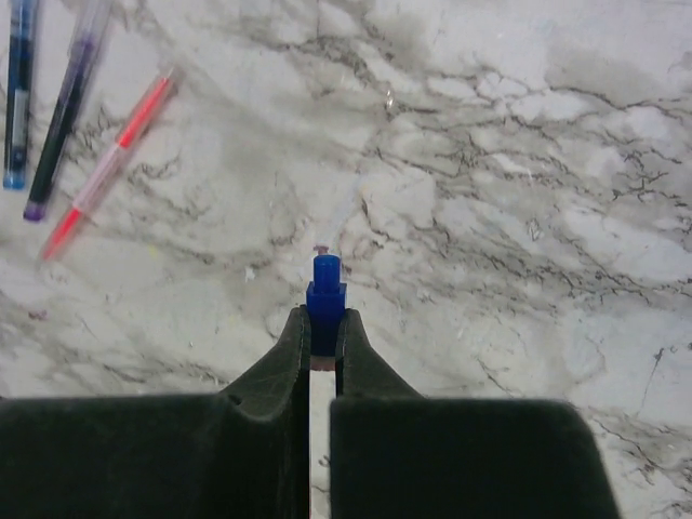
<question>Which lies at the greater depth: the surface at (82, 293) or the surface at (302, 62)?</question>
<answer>surface at (82, 293)</answer>
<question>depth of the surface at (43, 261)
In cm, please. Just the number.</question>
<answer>26.7</answer>
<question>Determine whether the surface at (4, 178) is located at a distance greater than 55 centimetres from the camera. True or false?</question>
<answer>false</answer>
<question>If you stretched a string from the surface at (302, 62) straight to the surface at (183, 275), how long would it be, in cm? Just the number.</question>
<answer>14.0</answer>
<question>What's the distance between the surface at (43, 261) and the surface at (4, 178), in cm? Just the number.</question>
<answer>5.3</answer>
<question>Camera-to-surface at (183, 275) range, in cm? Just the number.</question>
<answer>25.7</answer>
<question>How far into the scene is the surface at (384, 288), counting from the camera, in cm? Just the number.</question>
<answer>24.2</answer>
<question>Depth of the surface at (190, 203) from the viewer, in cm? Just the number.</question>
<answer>24.5</answer>
